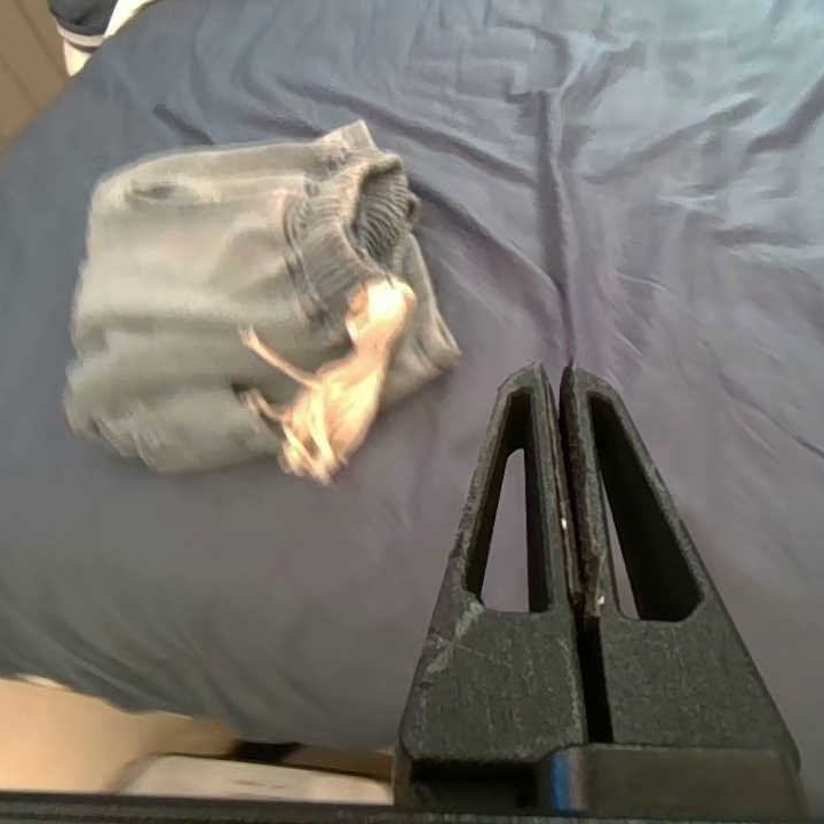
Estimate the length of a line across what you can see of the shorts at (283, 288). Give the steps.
Actual span: about 24.5 cm
Endpoints: (72, 336), (421, 257)
Span in pixels = sqrt((421 - 72)^2 + (336 - 257)^2) = 358 px
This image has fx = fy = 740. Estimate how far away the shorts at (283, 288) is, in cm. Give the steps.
Distance from the camera = focal length * actual span / span in pixels = 740 * 24.5 / 358 = 50.6 cm
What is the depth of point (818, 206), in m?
0.57
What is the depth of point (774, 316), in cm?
51.3
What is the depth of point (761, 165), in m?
0.60
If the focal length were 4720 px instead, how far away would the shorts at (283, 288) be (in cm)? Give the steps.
Distance from the camera = focal length * actual span / span in pixels = 4720 * 24.5 / 358 = 323.0 cm
